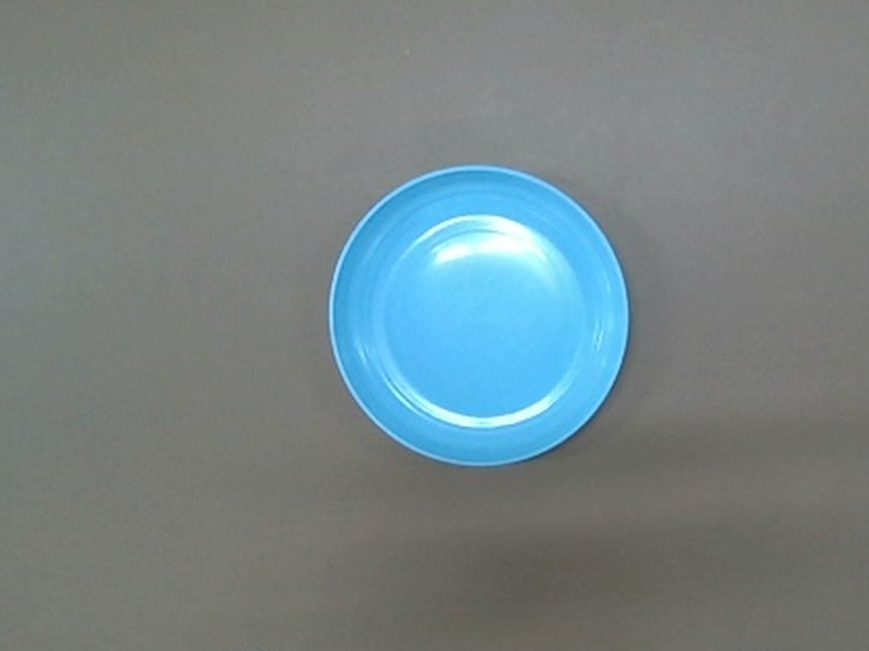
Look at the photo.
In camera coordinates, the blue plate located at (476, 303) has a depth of 0.543 meters.
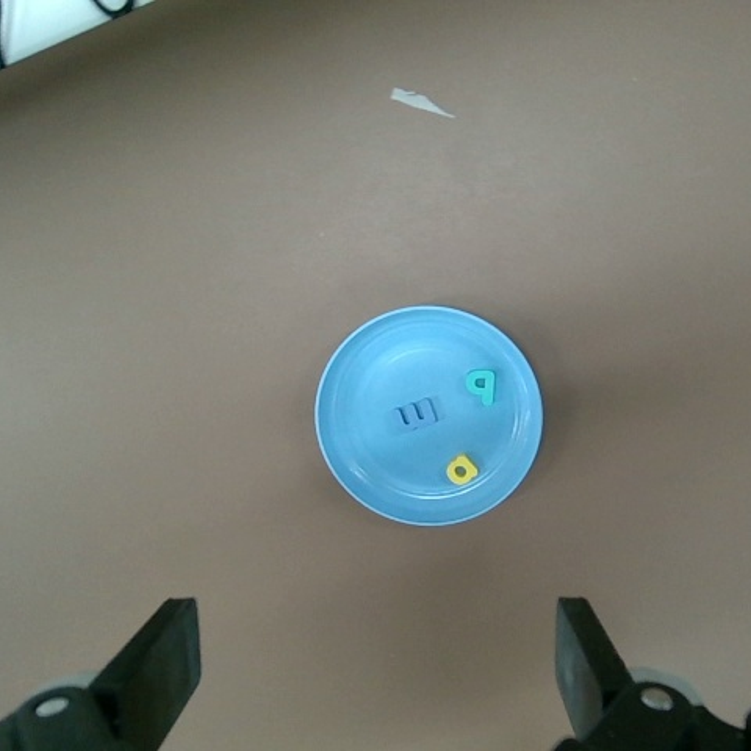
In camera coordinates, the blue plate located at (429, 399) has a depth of 0.543 meters.
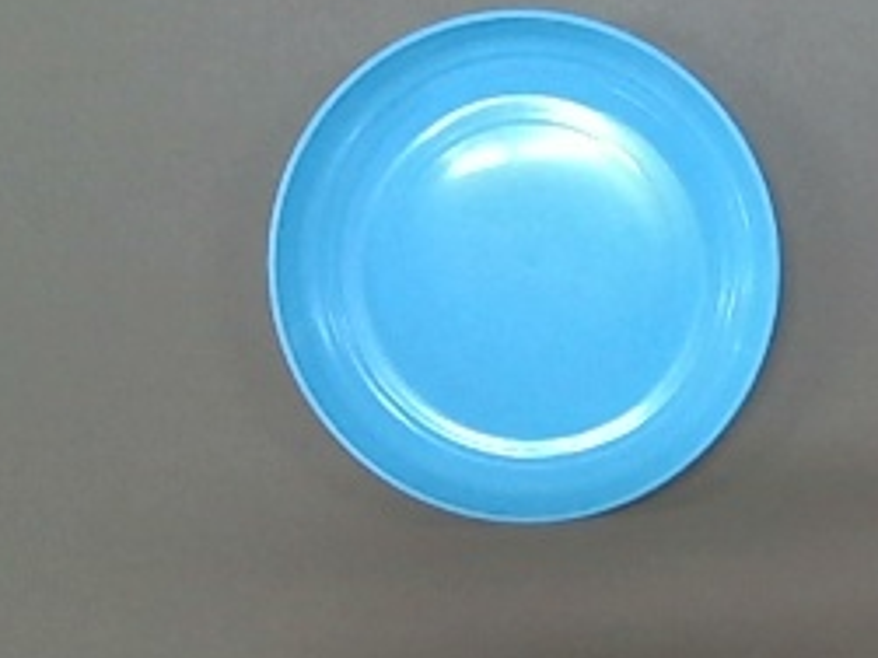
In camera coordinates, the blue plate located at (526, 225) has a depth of 0.539 meters.
